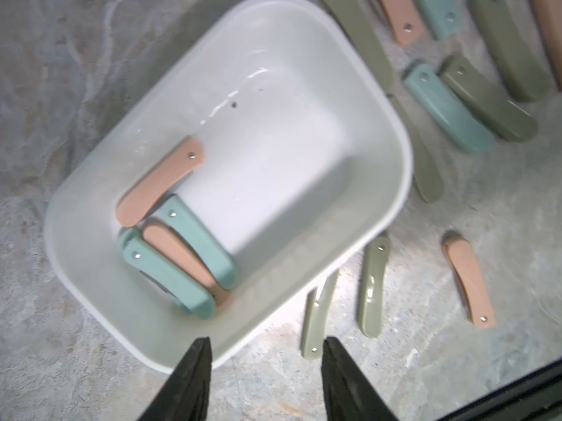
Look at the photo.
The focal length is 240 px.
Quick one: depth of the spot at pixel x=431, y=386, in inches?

10.6 inches

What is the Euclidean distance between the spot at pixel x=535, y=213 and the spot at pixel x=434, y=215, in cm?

10.0 centimeters

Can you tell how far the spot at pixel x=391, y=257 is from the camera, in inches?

9.6 inches

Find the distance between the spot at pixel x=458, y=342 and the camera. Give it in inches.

10.4 inches

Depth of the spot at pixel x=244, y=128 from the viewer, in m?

0.212 meters

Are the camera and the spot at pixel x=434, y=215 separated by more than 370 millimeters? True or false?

false

